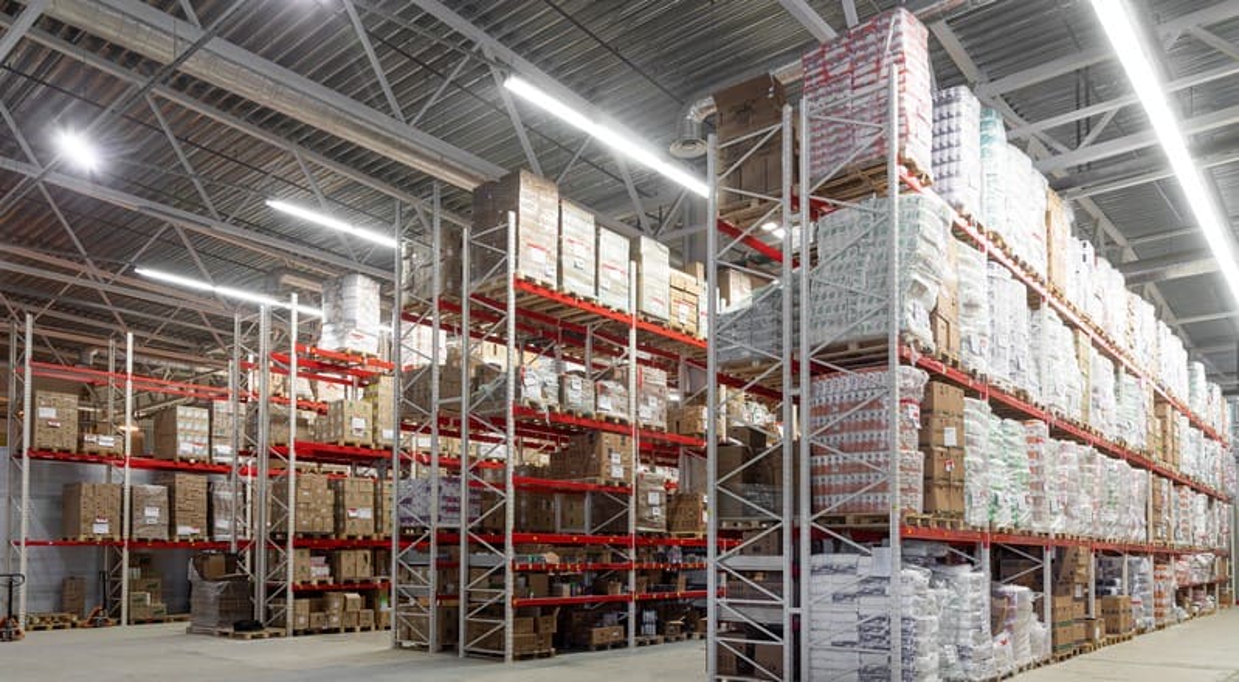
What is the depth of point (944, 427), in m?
8.539
